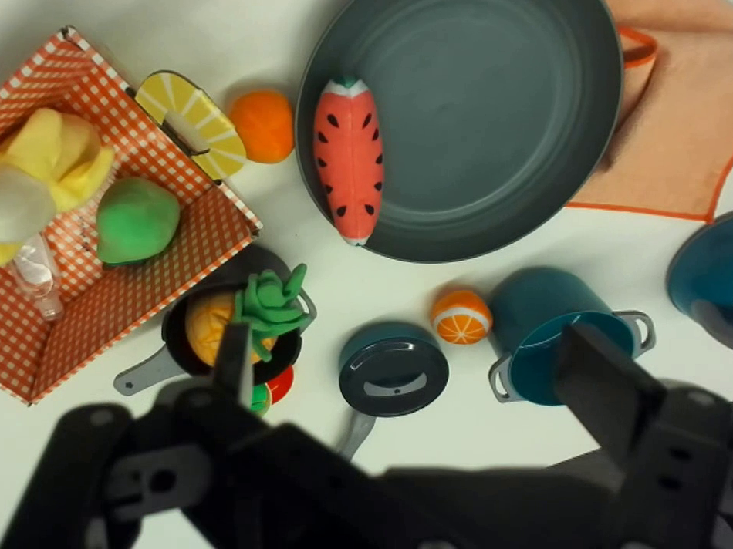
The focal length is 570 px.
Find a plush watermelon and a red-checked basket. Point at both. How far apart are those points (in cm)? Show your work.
Plush watermelon: at (352, 159), depth ≈ 42.7 cm
Red-checked basket: at (134, 294), depth ≈ 46.7 cm
Gap across the image ≈ 20.3 cm
Depth gap = 46.7 − 42.7 = 4.0 cm
Total distance = √(gap across the image² + depth gap²) = √(20.3² + 4.0²) = 20.7 cm
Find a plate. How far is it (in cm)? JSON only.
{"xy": [481, 95], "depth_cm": 45.7}
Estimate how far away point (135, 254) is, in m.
0.452
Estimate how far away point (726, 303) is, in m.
0.518
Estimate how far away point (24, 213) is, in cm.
37.4
